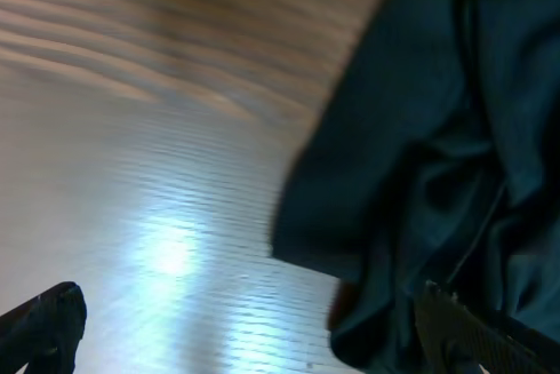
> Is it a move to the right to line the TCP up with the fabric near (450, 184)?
Yes.
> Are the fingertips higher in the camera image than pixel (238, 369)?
Yes.
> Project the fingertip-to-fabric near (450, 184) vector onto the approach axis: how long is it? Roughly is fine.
~133 mm.
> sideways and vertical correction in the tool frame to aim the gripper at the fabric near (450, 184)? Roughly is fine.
Right by 125 mm and down by 39 mm.
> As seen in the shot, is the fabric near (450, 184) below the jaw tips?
No.
